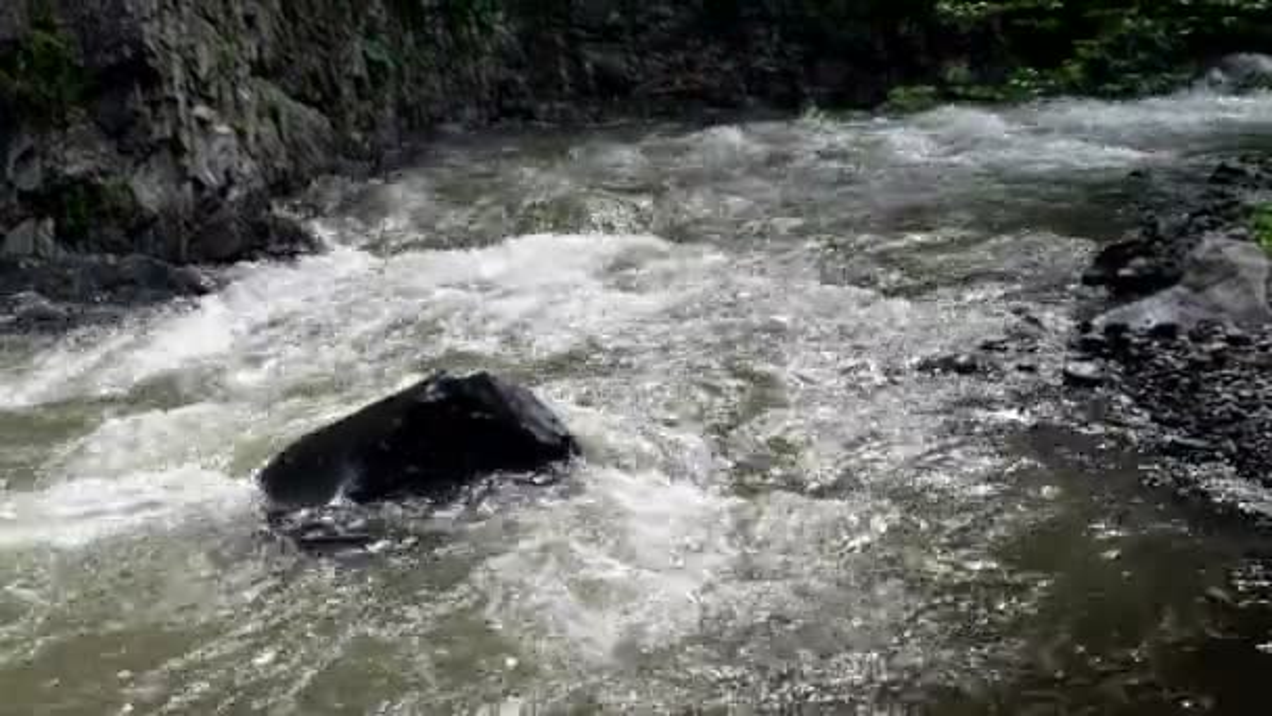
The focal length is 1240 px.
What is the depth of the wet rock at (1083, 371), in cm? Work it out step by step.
Opposite edges: (1061, 371), (1105, 375)
Real size: about 23.2 cm
Size in pixels = sqrt((1105 - 1061)^2 + (375 - 371)^2) = 44 px
Distance = focal length * real size / size in pixels = 1240 * 23.2 / 44 = 653.8 cm
